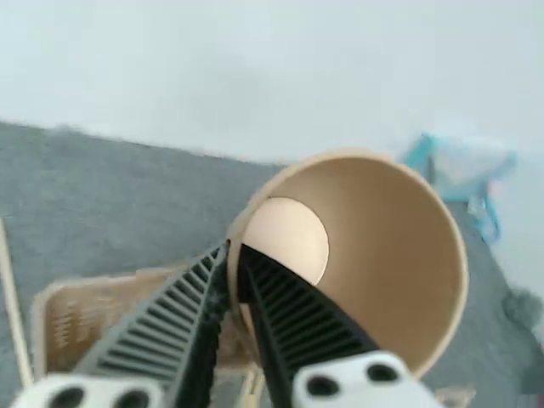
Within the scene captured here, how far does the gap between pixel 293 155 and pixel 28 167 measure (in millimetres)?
328

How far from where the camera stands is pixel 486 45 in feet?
1.470

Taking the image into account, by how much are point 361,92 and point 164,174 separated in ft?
0.886

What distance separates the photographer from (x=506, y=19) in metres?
0.423

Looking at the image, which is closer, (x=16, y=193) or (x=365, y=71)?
(x=16, y=193)

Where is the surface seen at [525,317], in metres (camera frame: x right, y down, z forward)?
(0.414, 0.184, 0.628)

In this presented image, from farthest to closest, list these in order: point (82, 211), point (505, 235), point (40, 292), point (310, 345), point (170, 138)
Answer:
point (505, 235) → point (170, 138) → point (82, 211) → point (40, 292) → point (310, 345)

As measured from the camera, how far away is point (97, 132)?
0.460m

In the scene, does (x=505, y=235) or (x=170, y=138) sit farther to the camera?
(x=505, y=235)

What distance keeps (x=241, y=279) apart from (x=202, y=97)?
0.365 metres

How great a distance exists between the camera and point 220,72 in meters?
0.420

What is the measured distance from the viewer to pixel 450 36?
1.413 ft

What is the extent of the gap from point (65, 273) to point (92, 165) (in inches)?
5.45

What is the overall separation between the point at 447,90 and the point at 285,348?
50.4 cm

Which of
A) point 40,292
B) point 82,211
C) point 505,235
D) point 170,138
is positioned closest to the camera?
point 40,292

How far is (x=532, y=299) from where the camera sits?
0.625 m

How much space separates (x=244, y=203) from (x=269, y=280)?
41.8cm

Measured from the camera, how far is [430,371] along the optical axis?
500 mm

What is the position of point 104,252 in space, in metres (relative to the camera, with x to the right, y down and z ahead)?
(-0.176, 0.050, 0.406)

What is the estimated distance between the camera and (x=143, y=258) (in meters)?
0.419

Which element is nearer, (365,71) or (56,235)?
(56,235)

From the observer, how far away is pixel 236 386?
386mm

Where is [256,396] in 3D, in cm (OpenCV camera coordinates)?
(-1.6, 19.3, 38.9)
